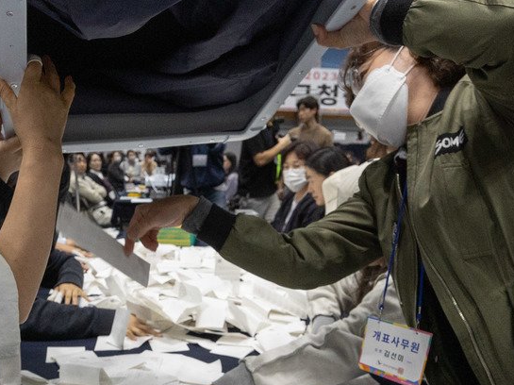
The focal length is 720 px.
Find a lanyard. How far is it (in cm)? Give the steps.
Position in the image: (392, 258)
Edges: (398, 175), (415, 327)
Apparent span = √((415 - 398)² + (327 - 175)²) = 153 px
Real span ≈ 25.5 cm
Distance = focal length × real span / apparent span = 720 × 25.5 / 153 = 120.0 cm
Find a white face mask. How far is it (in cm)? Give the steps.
Position in the image: (383, 105)
Edges: (382, 142), (396, 53)
Apparent span = √((396 - 382)² + (142 - 53)²) = 90 px
Real span ≈ 14.6 cm
Distance = focal length × real span / apparent span = 720 × 14.6 / 90 = 116.8 cm
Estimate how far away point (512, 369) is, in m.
1.052
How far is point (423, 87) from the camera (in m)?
1.176
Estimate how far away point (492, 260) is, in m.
1.044
